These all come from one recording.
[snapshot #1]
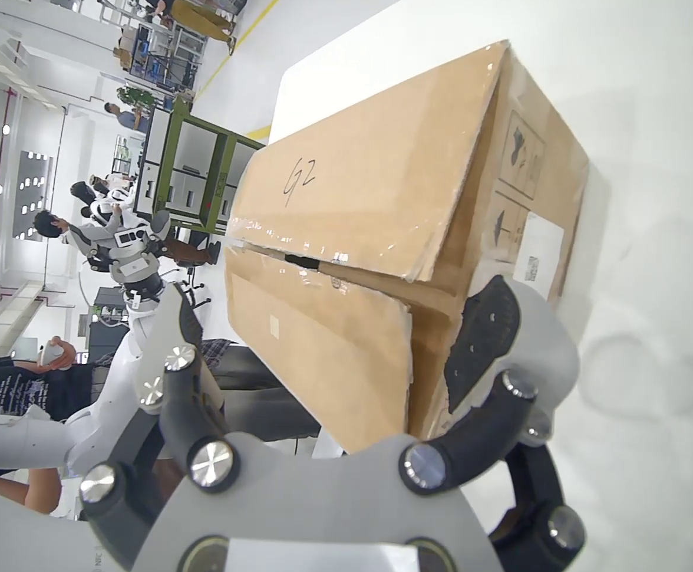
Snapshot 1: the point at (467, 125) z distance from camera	12.1 centimeters
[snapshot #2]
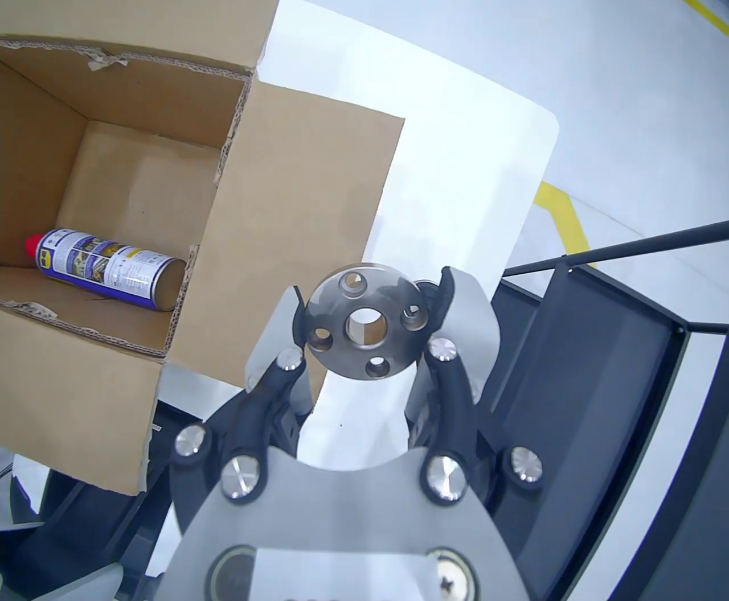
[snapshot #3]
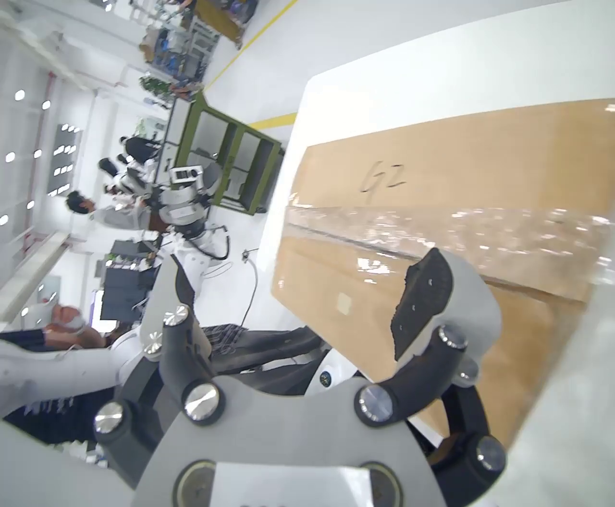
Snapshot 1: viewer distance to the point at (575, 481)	22.3 centimeters
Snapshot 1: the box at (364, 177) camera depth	16.9 centimeters
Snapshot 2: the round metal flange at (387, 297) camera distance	10.7 centimeters
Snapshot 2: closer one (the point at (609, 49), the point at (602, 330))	The point at (602, 330)
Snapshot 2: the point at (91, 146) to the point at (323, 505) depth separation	29.4 centimeters
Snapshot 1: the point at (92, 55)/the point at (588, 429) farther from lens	The point at (92, 55)
